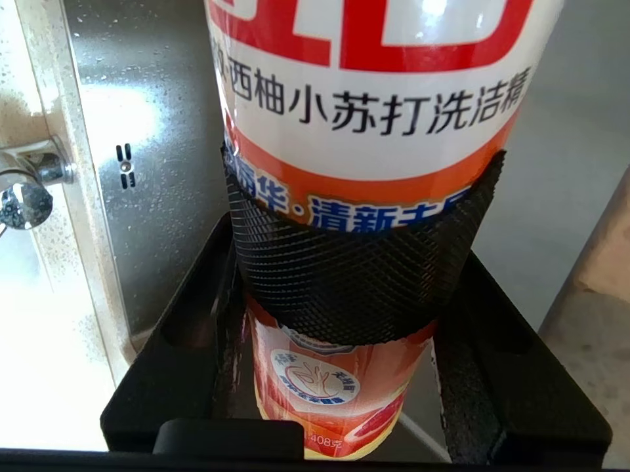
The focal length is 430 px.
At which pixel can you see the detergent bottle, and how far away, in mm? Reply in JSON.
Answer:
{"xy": [370, 99], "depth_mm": 57}

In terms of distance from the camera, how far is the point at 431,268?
0.081m

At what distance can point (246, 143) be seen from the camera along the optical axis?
0.069m

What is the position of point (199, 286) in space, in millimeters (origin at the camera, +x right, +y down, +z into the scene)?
(-28, 12, 100)

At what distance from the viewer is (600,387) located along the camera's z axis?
9.9 cm

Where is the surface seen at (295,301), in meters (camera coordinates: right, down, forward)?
(-0.004, 0.013, 0.086)

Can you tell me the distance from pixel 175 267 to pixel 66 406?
33.6cm

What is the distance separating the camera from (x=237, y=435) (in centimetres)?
6.5

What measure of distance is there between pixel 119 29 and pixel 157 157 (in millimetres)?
126

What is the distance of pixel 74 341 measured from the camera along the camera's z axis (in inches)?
23.73

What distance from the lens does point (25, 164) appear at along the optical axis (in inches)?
15.28

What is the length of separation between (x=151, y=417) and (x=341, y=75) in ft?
0.208

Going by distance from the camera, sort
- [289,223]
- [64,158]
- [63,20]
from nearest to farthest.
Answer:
[289,223]
[63,20]
[64,158]

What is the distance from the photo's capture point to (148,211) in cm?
46.9

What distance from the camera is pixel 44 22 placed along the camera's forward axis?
347 millimetres

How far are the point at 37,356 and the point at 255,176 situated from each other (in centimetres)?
65.2

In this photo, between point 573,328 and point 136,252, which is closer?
point 573,328

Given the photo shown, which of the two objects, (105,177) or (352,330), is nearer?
(352,330)
